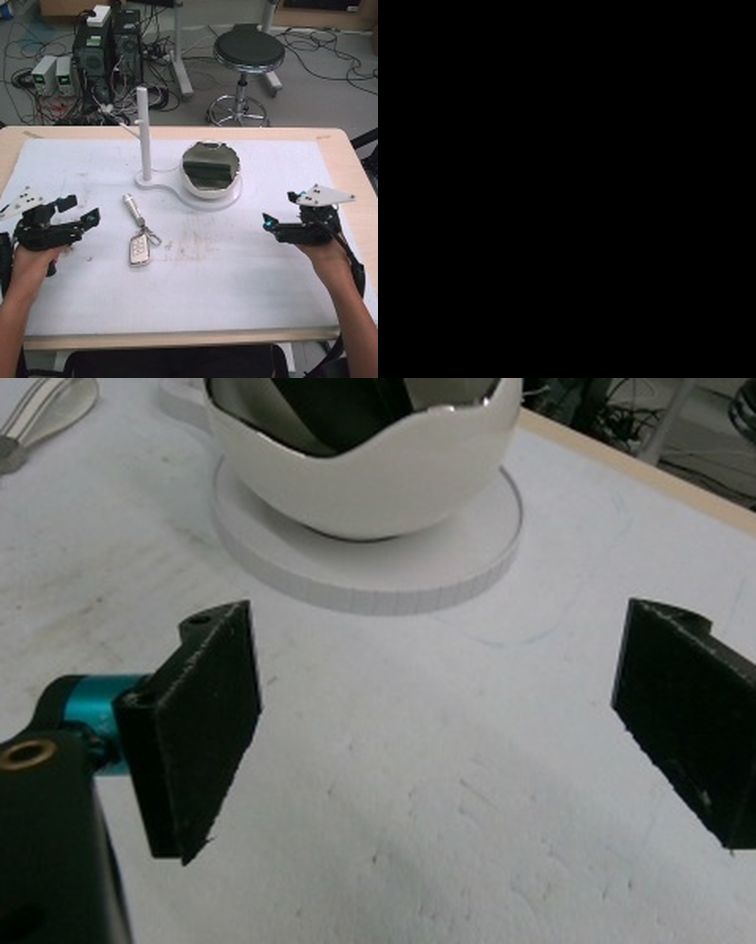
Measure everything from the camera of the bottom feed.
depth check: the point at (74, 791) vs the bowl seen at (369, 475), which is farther the bowl seen at (369, 475)
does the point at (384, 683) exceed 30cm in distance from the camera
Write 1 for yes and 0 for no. 0
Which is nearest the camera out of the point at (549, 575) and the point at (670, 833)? the point at (670, 833)
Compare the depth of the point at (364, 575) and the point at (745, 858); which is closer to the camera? the point at (745, 858)
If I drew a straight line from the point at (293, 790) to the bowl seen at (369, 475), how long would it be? 11.5cm
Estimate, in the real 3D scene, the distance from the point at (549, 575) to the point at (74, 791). 24.7cm
